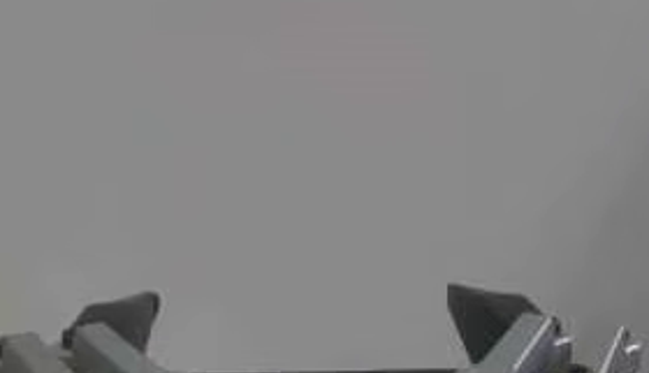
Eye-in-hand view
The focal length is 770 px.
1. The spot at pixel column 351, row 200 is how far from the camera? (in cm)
61.3
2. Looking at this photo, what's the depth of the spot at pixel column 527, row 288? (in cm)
62.9
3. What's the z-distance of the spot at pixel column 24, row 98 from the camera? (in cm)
58.5
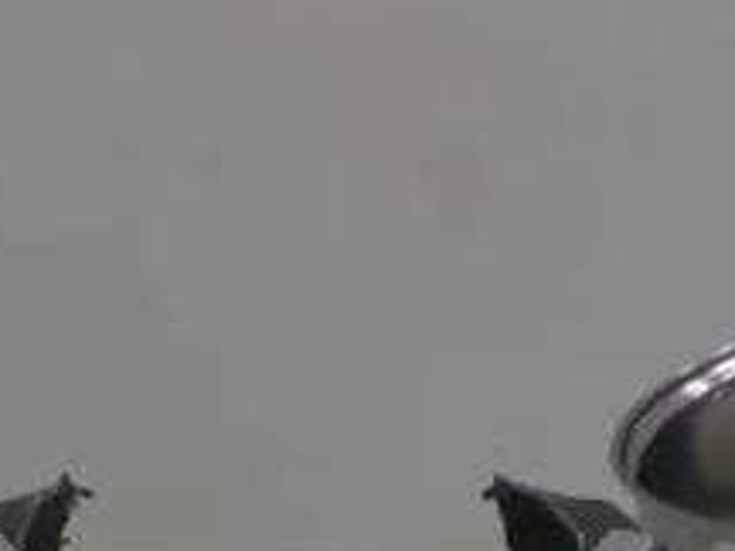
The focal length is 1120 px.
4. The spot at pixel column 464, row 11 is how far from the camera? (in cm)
63.8
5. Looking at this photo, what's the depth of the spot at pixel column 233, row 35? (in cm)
62.1
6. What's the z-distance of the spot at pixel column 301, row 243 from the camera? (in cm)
63.9
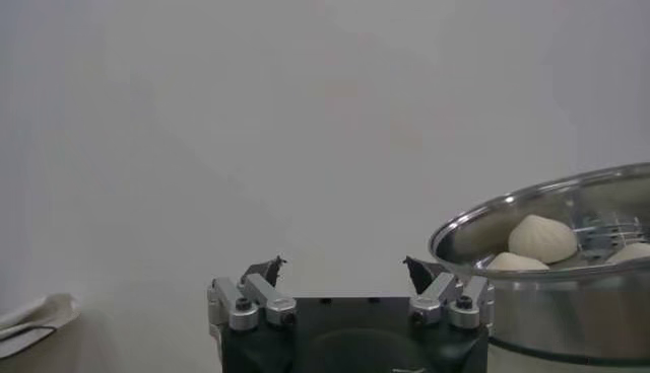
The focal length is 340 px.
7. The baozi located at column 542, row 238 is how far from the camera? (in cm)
40.0
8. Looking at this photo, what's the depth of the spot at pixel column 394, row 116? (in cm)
63.2
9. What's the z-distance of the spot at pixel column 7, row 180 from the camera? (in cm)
61.2
